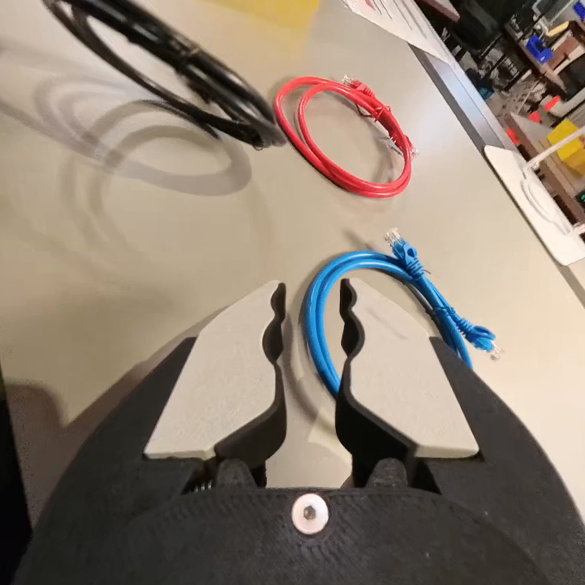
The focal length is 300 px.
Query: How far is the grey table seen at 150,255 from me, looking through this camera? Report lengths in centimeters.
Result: 16.5 centimeters or so.
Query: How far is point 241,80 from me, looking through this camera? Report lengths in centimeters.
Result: 12.8 centimeters or so.
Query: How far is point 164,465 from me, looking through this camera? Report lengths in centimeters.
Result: 6.2 centimeters or so.
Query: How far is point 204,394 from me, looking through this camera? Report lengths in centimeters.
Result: 7.6 centimeters or so.
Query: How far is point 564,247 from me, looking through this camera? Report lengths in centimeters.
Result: 44.4 centimeters or so.
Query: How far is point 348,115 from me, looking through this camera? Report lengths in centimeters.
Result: 32.5 centimeters or so.
